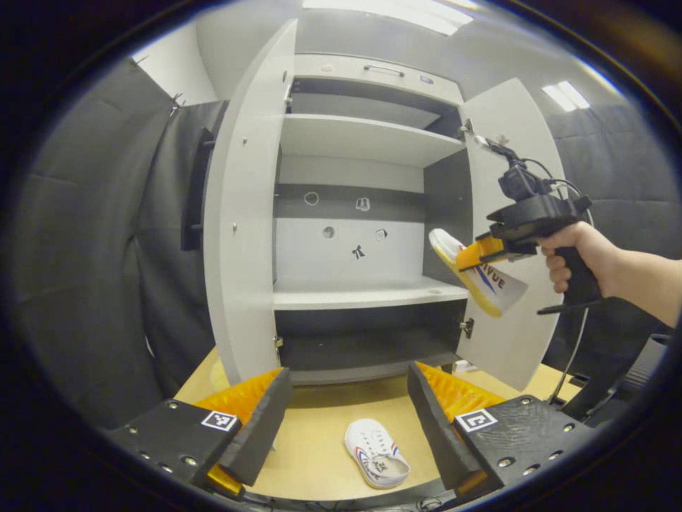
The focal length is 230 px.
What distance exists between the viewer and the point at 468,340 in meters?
0.49

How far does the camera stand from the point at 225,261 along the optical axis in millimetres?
179

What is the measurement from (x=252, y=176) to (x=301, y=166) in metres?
0.45

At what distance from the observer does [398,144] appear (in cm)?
55.1

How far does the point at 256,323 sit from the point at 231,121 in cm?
27.8

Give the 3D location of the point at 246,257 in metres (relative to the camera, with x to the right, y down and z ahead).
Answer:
(-0.112, 0.001, 0.254)

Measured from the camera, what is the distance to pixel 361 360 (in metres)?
0.52

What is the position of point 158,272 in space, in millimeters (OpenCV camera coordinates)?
(-699, 66, 654)

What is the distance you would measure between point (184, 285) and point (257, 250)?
2.004 ft

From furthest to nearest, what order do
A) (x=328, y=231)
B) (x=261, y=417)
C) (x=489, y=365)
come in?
1. (x=328, y=231)
2. (x=489, y=365)
3. (x=261, y=417)

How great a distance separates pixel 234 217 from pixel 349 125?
43.2 centimetres

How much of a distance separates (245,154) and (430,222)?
64.3cm

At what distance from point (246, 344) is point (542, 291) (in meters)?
0.50

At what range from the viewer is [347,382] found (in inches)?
22.31

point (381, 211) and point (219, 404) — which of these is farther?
point (381, 211)

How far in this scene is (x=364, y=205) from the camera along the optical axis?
0.70 meters

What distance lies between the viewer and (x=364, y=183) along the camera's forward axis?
0.69 metres

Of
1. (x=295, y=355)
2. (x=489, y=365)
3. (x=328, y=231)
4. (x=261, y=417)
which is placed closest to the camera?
(x=261, y=417)

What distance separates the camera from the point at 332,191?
678mm

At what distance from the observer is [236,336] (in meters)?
0.19

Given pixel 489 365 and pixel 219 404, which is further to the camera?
pixel 489 365

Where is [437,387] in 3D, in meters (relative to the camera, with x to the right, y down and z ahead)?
(0.056, 0.089, 0.105)

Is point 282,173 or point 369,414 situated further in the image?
point 282,173
